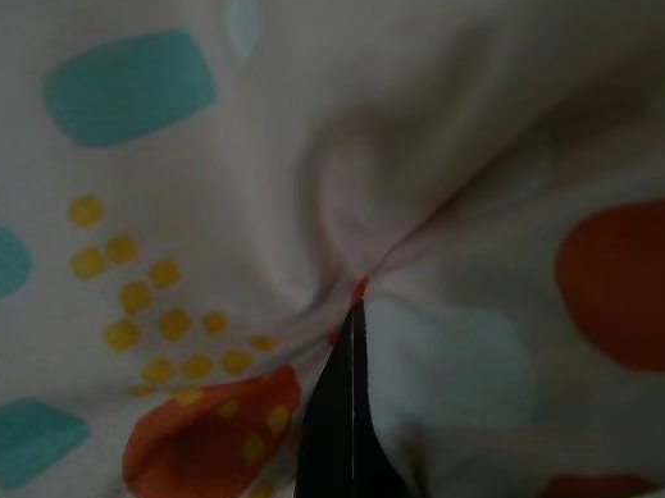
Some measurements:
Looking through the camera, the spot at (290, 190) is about 3.2 inches away.
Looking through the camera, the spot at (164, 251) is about 3.4 inches away.
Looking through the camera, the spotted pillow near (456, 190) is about 3.0 inches away.
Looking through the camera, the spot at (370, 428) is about 2.7 inches away.
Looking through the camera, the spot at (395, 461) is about 2.6 inches away.
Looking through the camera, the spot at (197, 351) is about 3.7 inches away.
